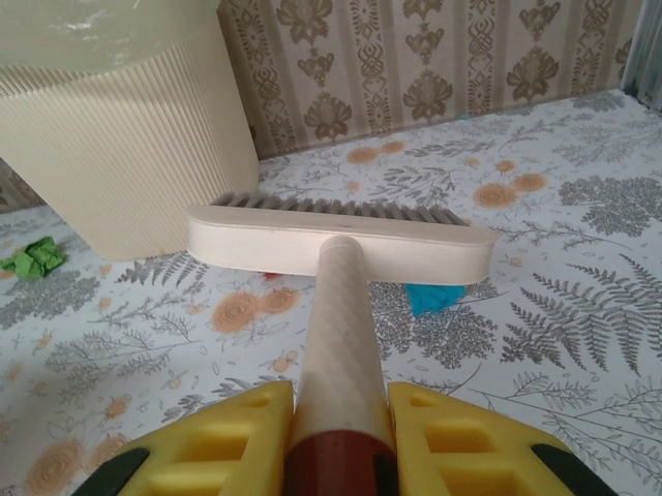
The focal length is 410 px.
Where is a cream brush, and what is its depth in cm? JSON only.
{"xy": [341, 240], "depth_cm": 18.1}
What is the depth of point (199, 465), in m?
0.061
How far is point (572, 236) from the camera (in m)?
0.354
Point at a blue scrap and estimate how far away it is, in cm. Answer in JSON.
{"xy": [434, 298], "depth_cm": 31.9}
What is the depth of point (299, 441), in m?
0.077
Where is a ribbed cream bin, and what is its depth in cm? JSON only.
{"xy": [114, 134], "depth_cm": 33.9}
